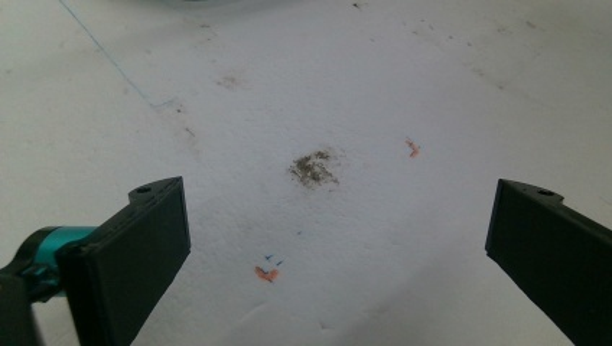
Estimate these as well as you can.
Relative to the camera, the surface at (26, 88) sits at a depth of 15.9 cm.
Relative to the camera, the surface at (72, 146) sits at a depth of 14.4 cm.
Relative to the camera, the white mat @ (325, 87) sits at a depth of 18.5 cm.
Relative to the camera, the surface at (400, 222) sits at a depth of 14.2 cm.
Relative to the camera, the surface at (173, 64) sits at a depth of 18.0 cm.
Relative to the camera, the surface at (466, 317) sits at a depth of 12.2 cm.
